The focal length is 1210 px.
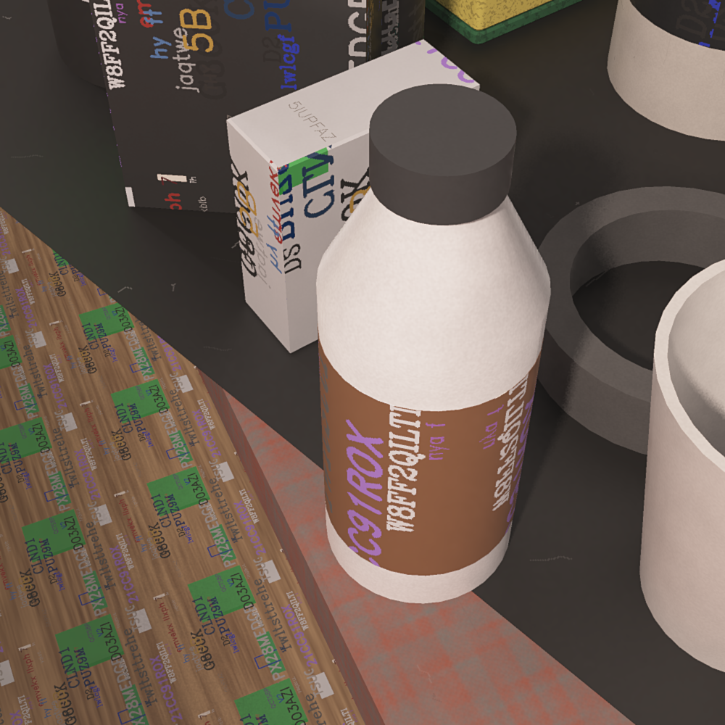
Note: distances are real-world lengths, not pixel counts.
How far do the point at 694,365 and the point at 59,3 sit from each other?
0.980 ft

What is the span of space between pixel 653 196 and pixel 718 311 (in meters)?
0.119

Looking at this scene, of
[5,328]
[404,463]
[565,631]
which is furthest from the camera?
[5,328]

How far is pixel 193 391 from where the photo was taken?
1544 millimetres

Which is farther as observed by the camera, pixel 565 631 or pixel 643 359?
pixel 643 359

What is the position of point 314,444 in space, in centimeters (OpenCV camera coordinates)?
(-1.5, 2.5, 37.4)

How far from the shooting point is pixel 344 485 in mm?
311

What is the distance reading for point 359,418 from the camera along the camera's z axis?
0.283m

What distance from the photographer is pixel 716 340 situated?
309 mm

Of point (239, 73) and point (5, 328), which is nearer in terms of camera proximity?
point (239, 73)

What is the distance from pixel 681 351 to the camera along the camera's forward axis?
0.299 metres

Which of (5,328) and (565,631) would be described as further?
(5,328)

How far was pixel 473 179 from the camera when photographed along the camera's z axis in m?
0.237

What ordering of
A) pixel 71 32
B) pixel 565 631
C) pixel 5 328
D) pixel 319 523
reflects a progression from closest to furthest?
pixel 565 631 → pixel 319 523 → pixel 71 32 → pixel 5 328

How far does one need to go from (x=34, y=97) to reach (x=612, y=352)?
0.264 m

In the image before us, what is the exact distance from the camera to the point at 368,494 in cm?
30.4

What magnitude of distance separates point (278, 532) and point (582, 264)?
13.6 centimetres

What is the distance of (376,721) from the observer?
0.326 meters

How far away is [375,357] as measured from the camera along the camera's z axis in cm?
26.3

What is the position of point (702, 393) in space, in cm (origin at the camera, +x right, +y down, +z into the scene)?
(9.0, 0.8, 32.1)

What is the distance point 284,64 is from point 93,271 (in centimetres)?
10.0

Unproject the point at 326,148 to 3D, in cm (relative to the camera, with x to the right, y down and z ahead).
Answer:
(-1.0, -6.1, 34.5)

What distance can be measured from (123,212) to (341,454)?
0.594 ft
